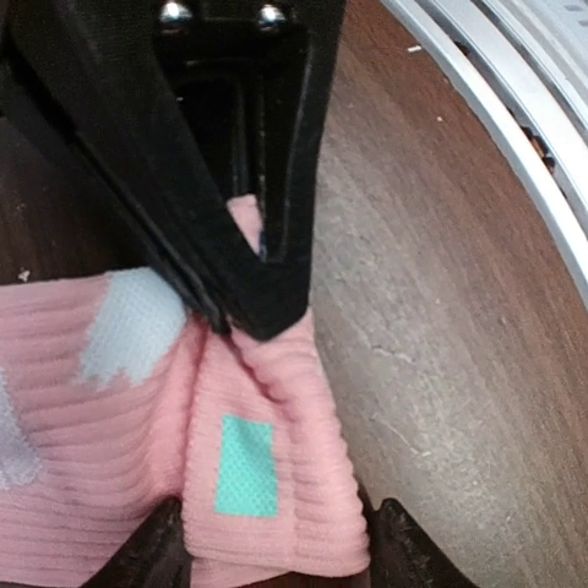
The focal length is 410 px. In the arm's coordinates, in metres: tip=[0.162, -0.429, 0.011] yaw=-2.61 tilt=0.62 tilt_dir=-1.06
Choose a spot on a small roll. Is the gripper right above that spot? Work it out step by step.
Small roll: at (266, 466)
Where the gripper would land: (281, 519)
Error right in the image ≈ -0.003 m
Error up in the image ≈ 0.016 m
Image right, in the arm's axes = (cos(yaw), sin(yaw)) = (cos(-2.61), sin(-2.61)) = (-0.862, -0.507)
Image up, in the arm's axes = (-sin(yaw), cos(yaw)) = (0.507, -0.862)
Move = error right · image right + error up · image up = -0.003 · (-0.862, -0.507) + 0.016 · (0.507, -0.862) = (0.011, -0.012) m
Goal = tip + move = (0.162, -0.429) + (0.011, -0.012) = (0.173, -0.441) m
Length of the move = √(0.011² + (-0.012)²) = 0.016 m
Lined up (within 0.02 m)? 0.016 < 0.02, so yes
